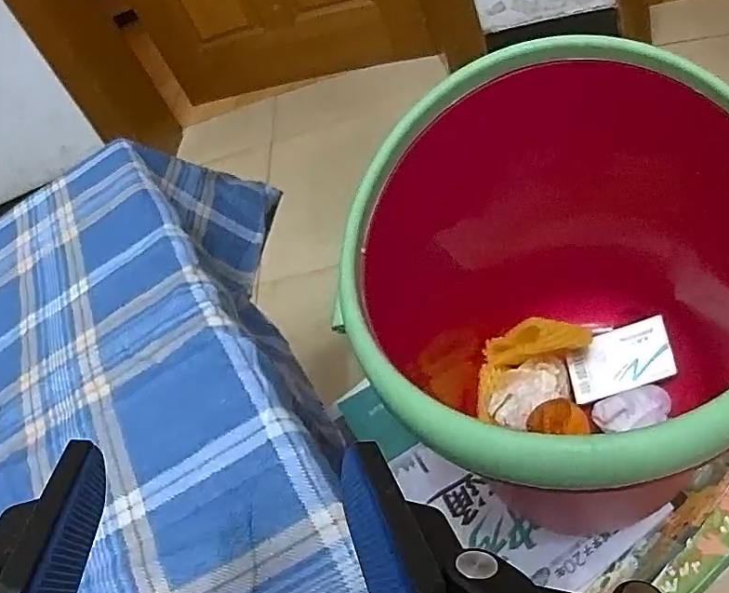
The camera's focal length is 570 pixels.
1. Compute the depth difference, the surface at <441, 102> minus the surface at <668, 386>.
-3.3in
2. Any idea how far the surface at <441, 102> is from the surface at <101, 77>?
48.3in
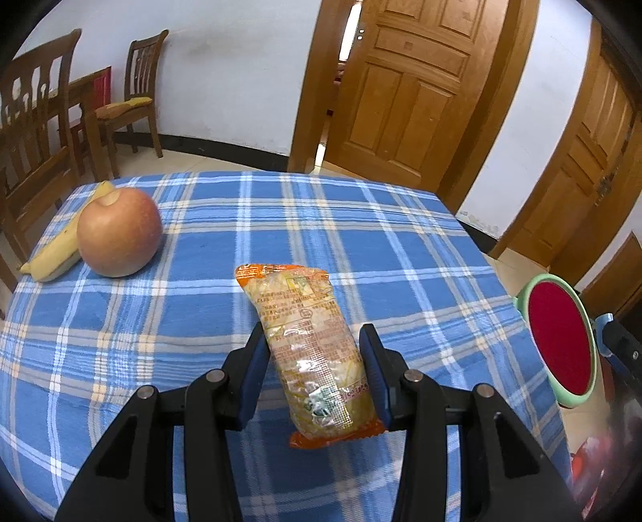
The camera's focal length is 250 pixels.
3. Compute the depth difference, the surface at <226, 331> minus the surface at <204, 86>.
-35.5in
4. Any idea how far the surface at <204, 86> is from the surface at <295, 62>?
23.1in
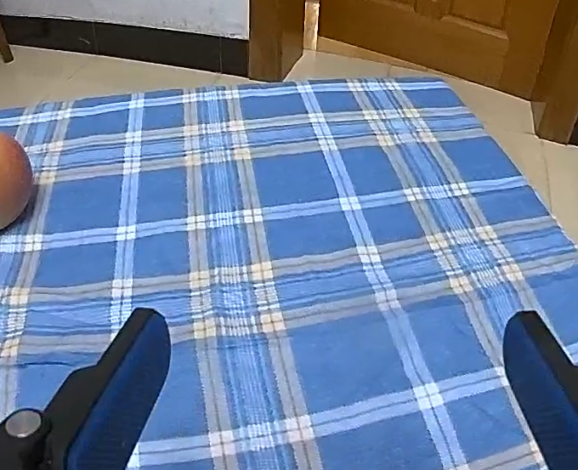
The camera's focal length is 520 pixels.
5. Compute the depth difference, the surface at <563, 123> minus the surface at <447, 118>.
35.1in
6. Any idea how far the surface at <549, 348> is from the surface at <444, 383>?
7.0in
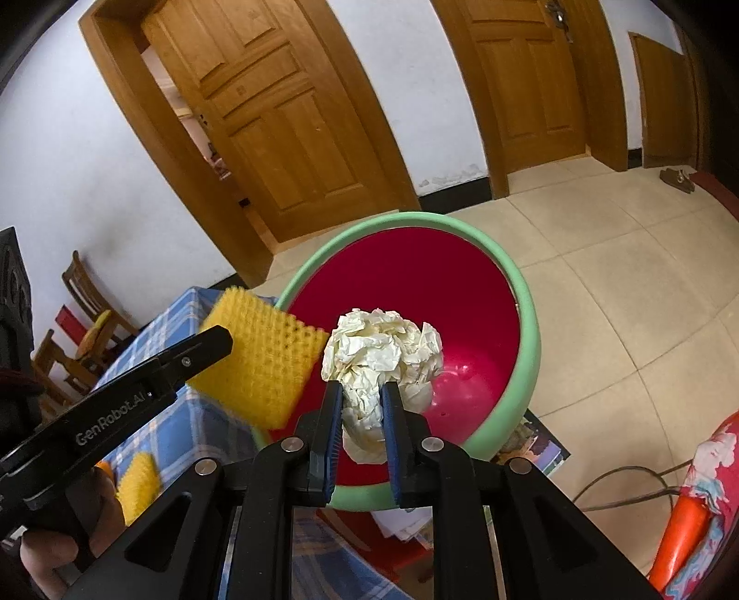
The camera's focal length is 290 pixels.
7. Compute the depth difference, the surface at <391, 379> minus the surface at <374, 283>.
-7.8in
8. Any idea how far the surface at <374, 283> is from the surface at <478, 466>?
10.3in
